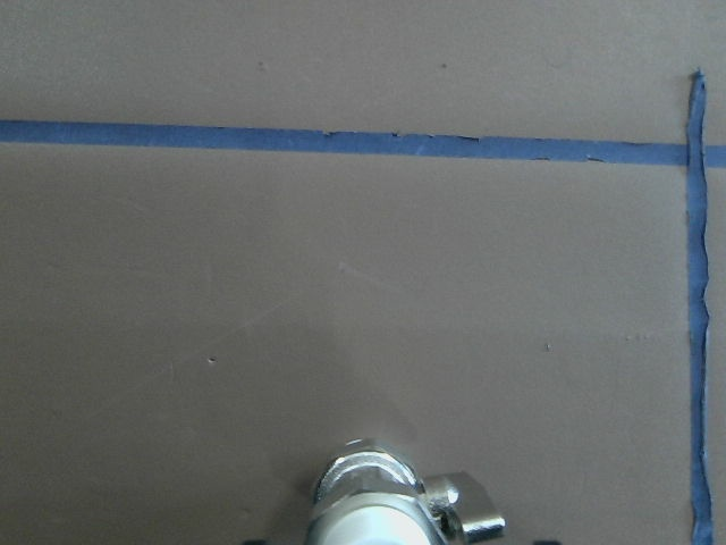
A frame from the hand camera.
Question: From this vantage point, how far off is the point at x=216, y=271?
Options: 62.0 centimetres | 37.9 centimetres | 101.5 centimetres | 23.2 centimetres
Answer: 23.2 centimetres

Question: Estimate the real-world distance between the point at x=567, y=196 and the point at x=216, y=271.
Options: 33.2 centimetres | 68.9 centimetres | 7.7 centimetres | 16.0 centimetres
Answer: 16.0 centimetres

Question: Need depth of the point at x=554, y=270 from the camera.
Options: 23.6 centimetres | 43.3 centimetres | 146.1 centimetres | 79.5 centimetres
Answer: 23.6 centimetres

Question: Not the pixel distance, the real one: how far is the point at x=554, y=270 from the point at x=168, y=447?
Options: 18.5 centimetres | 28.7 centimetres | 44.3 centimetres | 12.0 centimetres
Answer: 18.5 centimetres

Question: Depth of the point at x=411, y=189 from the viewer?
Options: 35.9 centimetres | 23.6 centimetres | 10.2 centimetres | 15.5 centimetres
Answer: 23.6 centimetres

